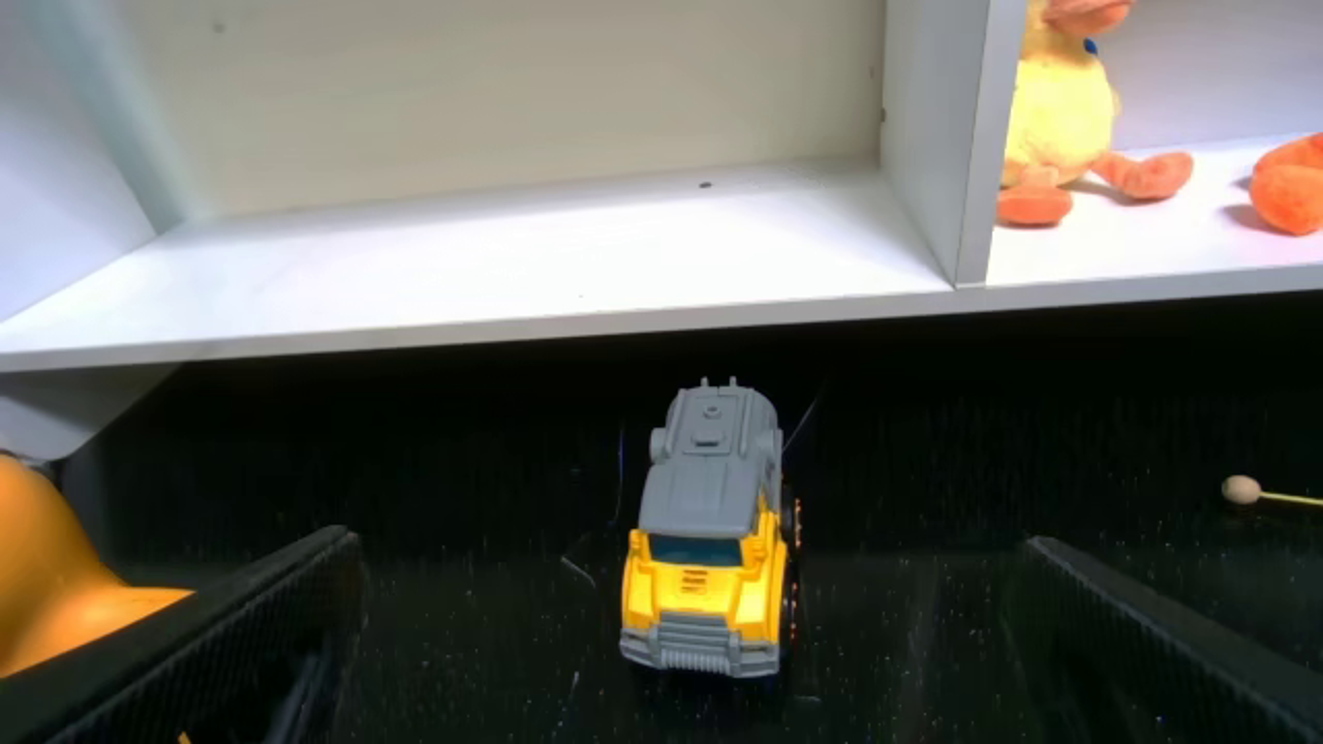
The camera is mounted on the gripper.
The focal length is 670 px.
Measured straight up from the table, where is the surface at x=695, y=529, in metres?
0.068
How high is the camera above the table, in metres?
0.235
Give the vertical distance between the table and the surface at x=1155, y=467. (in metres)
0.000
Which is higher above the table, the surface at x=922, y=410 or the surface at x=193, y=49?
surface at x=193, y=49
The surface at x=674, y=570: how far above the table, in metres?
0.052
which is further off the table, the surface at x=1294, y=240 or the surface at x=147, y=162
surface at x=147, y=162
